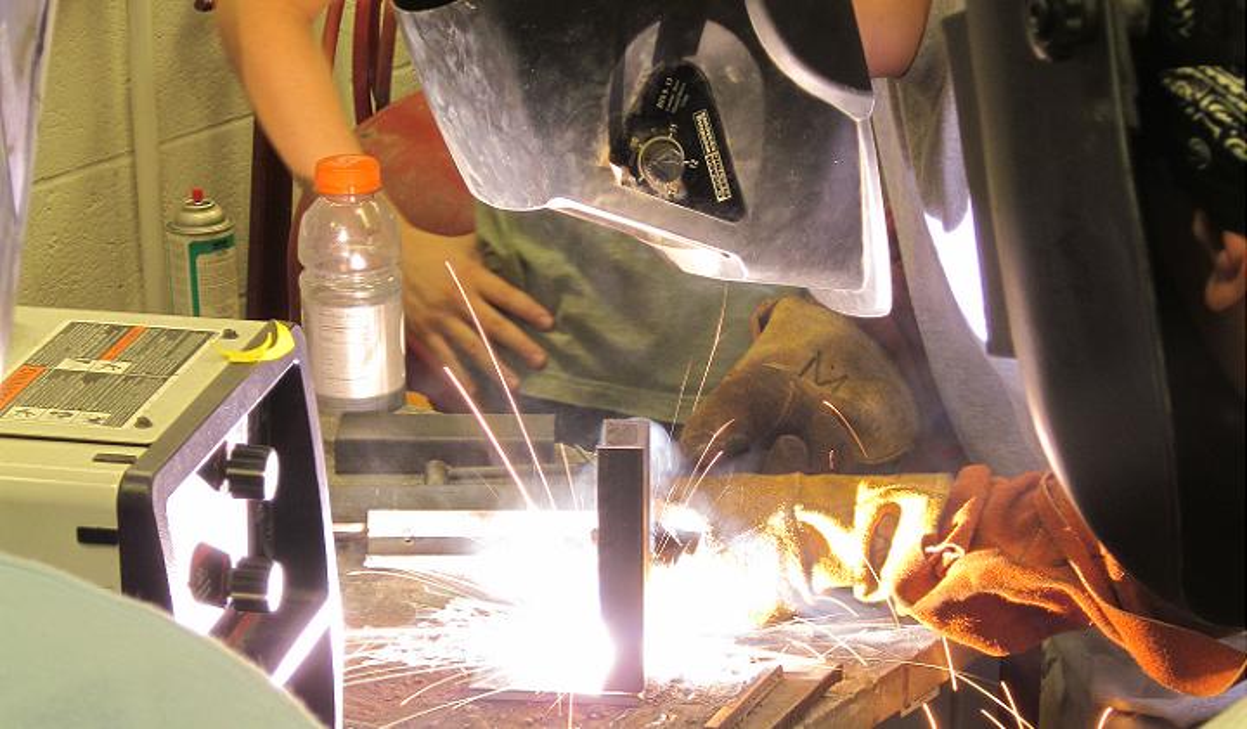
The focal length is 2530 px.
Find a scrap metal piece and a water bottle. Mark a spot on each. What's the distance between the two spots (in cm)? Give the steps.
Scrap metal piece: at (622, 548), depth ≈ 152.4 cm
Water bottle: at (352, 290), depth ≈ 197.9 cm
Offset in the image plane ≈ 27.1 cm
Depth offset = 197.9 − 152.4 = 45.5 cm
Total distance = √(offset in the image plane² + depth offset²) = √(27.1² + 45.5²) = 53.0 cm
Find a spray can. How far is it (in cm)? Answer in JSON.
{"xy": [201, 260], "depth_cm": 249.8}
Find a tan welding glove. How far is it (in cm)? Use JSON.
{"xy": [828, 522], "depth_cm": 163.7}
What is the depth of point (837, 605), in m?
1.64
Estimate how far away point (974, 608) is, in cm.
157.9
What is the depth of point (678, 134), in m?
1.28
